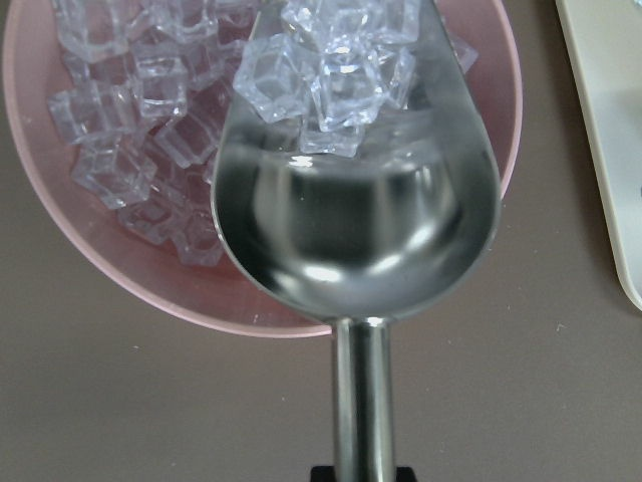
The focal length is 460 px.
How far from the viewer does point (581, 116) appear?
0.30m

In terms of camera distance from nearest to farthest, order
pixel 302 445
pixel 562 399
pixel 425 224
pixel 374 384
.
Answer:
pixel 374 384, pixel 425 224, pixel 302 445, pixel 562 399

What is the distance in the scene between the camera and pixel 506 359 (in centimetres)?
26.9

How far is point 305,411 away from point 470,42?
0.662 ft

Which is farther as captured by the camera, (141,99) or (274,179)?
(141,99)

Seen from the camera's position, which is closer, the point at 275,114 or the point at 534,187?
the point at 275,114

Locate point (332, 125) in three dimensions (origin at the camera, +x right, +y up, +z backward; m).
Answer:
(0.003, 0.039, -0.157)

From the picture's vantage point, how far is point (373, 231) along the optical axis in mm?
147

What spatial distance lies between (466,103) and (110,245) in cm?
15.5

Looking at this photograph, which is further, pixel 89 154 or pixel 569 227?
pixel 569 227

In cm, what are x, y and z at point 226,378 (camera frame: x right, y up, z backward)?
(-5.1, -7.3, -24.6)

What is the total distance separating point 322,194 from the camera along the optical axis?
0.494ft

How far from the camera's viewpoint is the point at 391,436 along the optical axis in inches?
4.66

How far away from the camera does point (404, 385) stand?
0.848ft

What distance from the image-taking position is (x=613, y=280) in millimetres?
287

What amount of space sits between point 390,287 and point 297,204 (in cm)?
4.0

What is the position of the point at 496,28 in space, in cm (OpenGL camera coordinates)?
(7.7, 9.3, -20.5)

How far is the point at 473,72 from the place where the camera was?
21.5 cm

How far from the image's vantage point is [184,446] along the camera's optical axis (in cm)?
23.7

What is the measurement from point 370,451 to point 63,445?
0.19 metres

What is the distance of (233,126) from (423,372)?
17.5 cm

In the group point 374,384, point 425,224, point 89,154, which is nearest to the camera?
point 374,384

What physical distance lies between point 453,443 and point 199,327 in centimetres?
15.4
